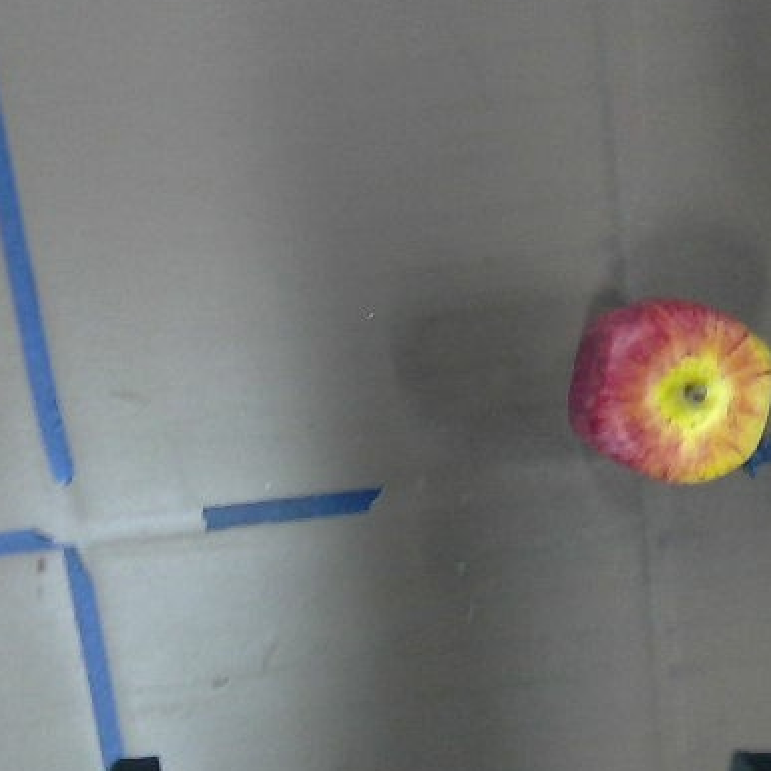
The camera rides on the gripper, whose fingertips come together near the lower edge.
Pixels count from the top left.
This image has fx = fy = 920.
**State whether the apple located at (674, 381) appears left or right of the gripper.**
Right.

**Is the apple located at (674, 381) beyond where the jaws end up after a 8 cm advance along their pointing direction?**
Yes.

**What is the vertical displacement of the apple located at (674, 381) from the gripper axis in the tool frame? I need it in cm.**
Up 6 cm.

